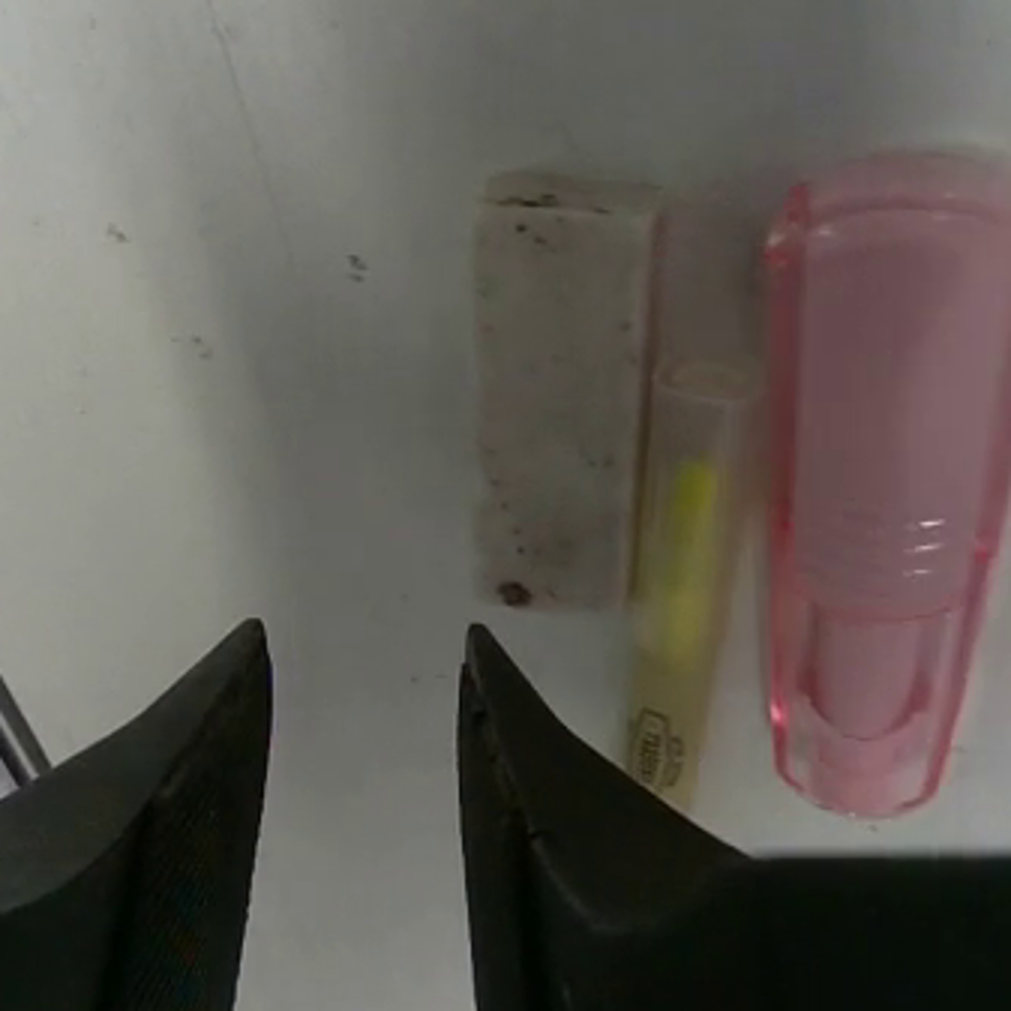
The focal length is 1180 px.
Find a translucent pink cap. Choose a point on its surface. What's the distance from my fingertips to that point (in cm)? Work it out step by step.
Where the fingertips would meet: at (361, 647), depth ≈ 14.9 cm
Translucent pink cap: at (907, 259), depth ≈ 11.3 cm
Ahead = object depth - fingertip depth = 11.3 - 14.9 = -3.6 cm
Right of the fingertips ≈ 5.4 cm
Down from the fingertips ≈ -4.1 cm
Distance = √(ahead² + right² + down²) = √((-3.6)² + 5.4² + (-4.1)²) = 7.7 cm
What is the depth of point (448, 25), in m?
0.127
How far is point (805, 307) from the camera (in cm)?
11.9
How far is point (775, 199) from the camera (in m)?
0.124
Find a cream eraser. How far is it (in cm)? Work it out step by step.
Location: (562, 265)
Opposite edges: (479, 386), (640, 399)
Size in pixels = √((640 - 479)² + (399 - 386)²) = 162 px
True size ≈ 1.9 cm
Distance from the camera = focal length · true size / size in pixels = 1180 · 1.9 / 162 = 13.8 cm
